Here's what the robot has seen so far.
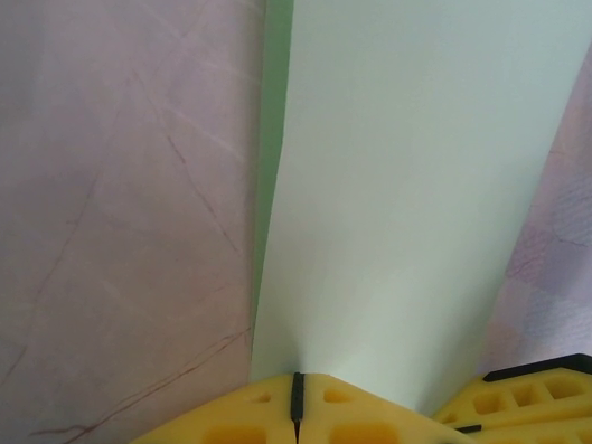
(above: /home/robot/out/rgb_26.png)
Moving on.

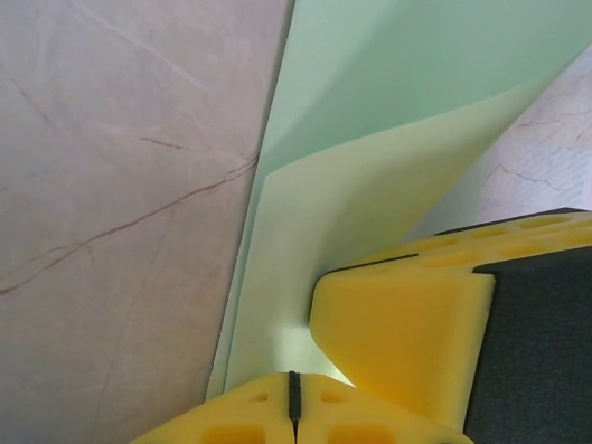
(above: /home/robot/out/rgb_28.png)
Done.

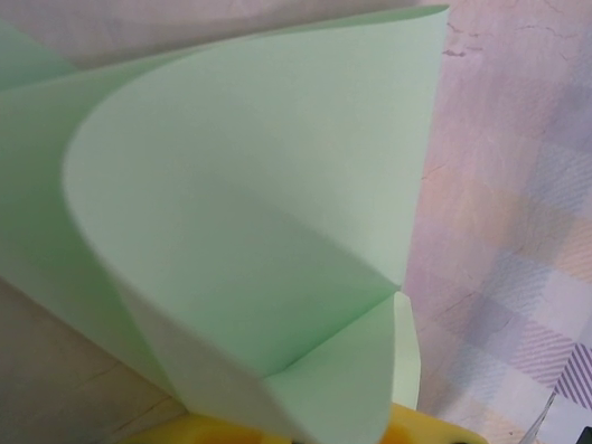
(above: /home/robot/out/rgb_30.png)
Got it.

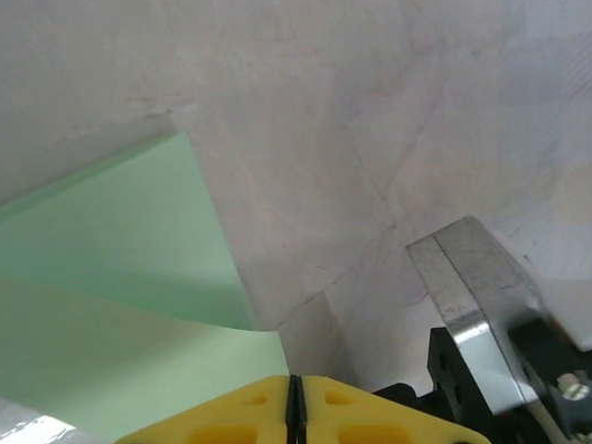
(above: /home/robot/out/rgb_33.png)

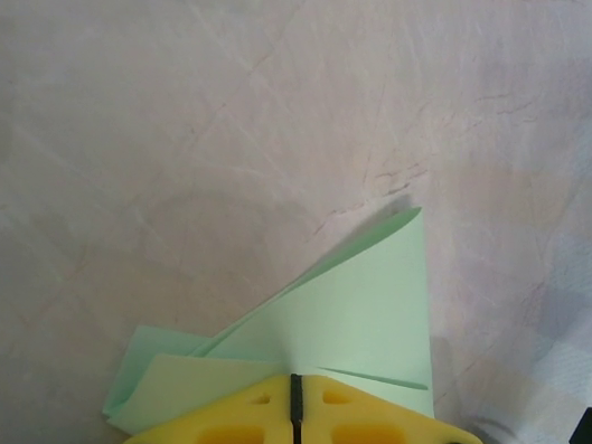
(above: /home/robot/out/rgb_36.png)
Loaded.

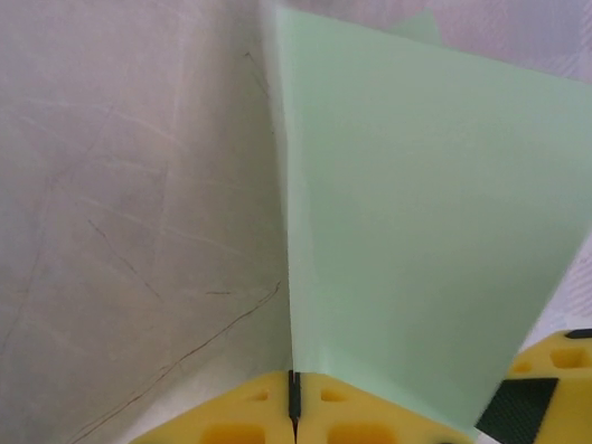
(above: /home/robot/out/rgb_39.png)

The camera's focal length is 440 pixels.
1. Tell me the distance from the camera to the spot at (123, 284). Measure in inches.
The depth is 3.4 in.
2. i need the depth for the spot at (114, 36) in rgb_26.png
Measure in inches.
That's 1.9 in.
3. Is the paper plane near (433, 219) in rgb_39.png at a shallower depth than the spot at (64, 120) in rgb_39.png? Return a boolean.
false
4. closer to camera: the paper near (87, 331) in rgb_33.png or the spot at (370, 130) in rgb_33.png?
The paper near (87, 331) in rgb_33.png.
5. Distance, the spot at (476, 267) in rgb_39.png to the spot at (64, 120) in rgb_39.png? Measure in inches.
~3.9 in
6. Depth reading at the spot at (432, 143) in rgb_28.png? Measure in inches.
4.1 in or so.
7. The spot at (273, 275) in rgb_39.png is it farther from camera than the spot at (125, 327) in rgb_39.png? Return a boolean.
true
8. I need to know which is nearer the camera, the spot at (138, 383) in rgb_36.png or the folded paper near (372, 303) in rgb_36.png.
Pretty sure it's the spot at (138, 383) in rgb_36.png.
